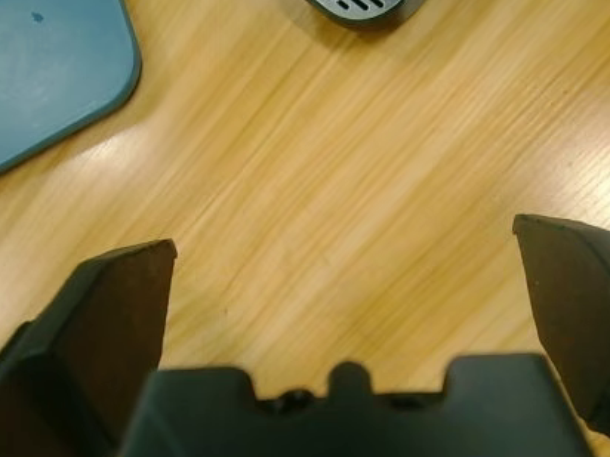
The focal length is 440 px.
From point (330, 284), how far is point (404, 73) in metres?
0.134

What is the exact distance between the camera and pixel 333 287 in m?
0.264

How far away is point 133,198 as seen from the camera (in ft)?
1.040

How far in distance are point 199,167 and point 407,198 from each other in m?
0.139

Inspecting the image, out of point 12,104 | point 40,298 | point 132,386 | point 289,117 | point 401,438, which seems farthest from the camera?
point 12,104

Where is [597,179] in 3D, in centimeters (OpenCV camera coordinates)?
(15.7, -2.7, 22.6)

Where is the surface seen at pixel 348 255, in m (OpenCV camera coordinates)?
(0.026, 0.016, 0.264)

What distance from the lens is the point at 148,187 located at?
0.314 meters

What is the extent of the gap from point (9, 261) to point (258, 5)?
25.6 cm

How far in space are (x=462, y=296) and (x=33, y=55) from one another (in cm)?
35.1

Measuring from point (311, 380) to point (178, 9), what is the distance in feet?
0.863

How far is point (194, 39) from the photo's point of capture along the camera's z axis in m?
0.316

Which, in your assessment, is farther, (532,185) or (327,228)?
(327,228)

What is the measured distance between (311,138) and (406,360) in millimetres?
147

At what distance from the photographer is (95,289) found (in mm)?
89

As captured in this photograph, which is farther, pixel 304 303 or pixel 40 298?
pixel 40 298

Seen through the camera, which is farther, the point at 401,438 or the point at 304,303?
the point at 304,303

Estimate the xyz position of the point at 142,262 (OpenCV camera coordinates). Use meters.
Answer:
(-0.038, 0.008, 0.107)

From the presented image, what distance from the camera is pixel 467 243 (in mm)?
243

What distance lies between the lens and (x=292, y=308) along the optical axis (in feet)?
0.890

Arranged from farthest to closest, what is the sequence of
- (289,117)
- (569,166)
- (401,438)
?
(289,117), (569,166), (401,438)

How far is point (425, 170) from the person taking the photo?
25.6 centimetres

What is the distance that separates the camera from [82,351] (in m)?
0.081
